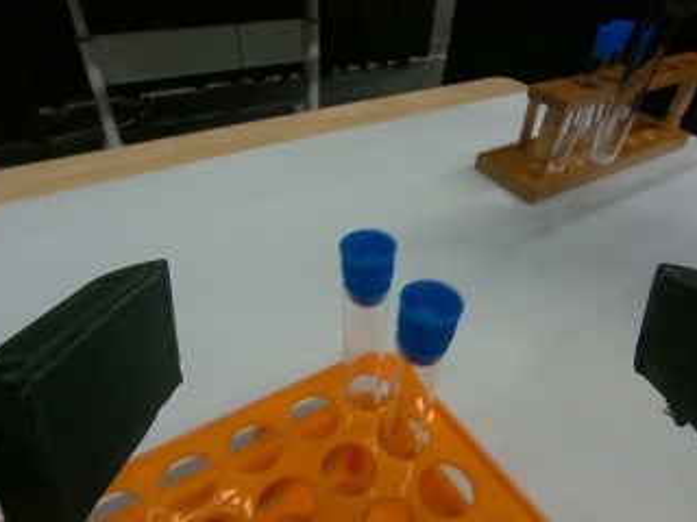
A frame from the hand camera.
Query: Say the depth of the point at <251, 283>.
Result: It's 29.3 centimeters away.
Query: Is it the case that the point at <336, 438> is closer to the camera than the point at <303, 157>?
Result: yes
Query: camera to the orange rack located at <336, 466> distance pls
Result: Maybe 16.0 centimeters.
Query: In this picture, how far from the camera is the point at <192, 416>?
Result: Somewhere near 22.2 centimeters.
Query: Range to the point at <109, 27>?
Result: It's 167.6 centimeters away.
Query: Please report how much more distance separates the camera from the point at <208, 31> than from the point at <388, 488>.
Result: The point at <208, 31> is farther by 147.4 centimeters.
